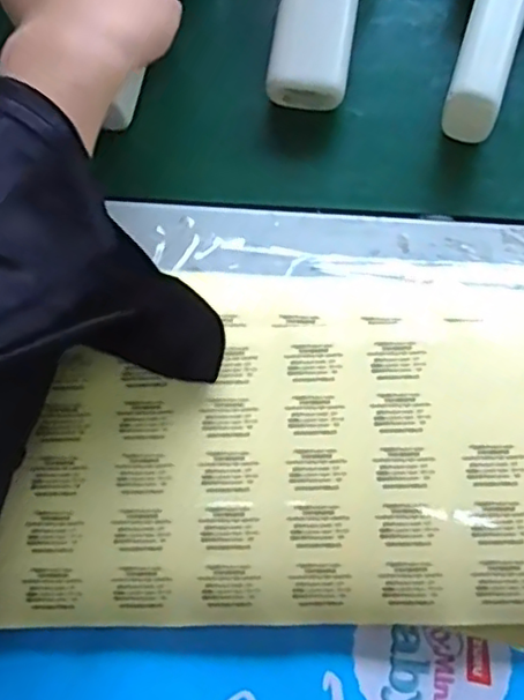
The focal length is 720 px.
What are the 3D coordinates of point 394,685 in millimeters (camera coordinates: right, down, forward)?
(54, 136, 297)

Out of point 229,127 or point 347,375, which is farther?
point 229,127

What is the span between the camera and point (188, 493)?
30.6cm

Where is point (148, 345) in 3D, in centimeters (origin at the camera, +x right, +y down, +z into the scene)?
(-4.8, -0.2, 30.8)

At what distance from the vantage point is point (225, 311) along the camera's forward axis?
324mm

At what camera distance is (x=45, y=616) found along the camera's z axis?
1.007 feet

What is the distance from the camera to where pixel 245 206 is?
378 mm

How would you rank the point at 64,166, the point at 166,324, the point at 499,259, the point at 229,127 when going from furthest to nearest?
the point at 229,127 → the point at 499,259 → the point at 166,324 → the point at 64,166

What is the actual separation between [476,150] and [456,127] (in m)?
0.022

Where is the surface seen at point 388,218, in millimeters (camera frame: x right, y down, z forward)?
(66, -68, 367)

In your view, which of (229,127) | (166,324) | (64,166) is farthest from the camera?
(229,127)

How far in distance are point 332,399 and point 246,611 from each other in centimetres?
9.4

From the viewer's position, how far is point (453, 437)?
0.987ft

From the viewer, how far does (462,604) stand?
0.289 m

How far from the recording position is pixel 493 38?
13.89 inches

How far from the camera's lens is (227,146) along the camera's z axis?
0.398 meters

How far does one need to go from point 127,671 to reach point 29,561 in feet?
0.201

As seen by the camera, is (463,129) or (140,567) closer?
(140,567)

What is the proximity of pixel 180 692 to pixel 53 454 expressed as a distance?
0.112 metres

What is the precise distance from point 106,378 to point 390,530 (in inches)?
5.48

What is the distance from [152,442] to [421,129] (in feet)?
0.721

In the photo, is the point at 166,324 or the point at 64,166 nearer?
the point at 64,166

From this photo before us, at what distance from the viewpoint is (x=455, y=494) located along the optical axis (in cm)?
29.5
